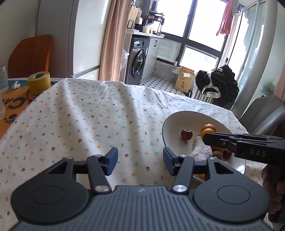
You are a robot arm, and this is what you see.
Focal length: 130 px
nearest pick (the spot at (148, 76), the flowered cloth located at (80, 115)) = the flowered cloth located at (80, 115)
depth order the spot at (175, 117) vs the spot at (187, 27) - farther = the spot at (187, 27)
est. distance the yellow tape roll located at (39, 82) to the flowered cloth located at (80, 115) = 19.8 cm
